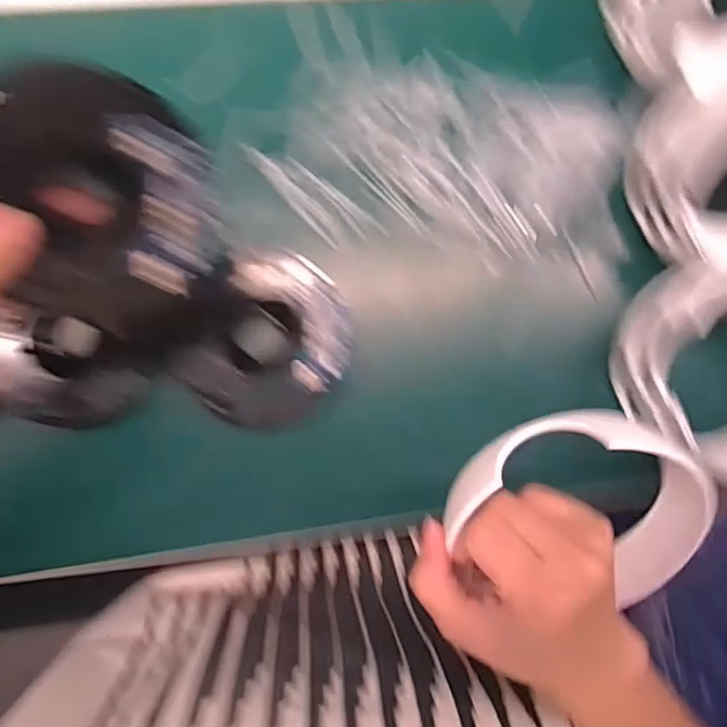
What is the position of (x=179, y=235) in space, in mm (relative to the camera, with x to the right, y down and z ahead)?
(-77, -54, 264)

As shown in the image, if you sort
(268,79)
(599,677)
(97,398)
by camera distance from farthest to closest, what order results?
(268,79) > (97,398) > (599,677)

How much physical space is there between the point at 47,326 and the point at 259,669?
8.95 inches

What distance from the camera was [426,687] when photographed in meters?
0.295

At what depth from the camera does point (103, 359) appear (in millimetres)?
357

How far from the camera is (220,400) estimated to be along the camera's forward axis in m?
0.370

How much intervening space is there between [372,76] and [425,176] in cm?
7.2

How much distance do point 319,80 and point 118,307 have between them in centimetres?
18.8

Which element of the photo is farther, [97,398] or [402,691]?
[97,398]

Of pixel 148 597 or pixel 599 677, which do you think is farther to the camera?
pixel 148 597

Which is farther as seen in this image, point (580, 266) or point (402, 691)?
point (580, 266)

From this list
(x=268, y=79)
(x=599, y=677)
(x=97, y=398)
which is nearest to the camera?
(x=599, y=677)

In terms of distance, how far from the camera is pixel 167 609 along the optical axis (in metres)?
0.397

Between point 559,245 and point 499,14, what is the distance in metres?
0.156

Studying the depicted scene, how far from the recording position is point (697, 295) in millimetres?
344

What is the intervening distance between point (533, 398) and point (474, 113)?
187 mm

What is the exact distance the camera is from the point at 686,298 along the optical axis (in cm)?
34.7

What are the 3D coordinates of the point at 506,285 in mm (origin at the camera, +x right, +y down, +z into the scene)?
(91, -50, 399)

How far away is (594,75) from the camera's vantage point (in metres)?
0.417

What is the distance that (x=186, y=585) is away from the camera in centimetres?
42.4

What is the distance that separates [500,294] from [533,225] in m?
0.051

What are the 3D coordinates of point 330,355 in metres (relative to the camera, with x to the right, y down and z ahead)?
(-0.019, -0.005, 0.371)

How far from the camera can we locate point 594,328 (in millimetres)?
401
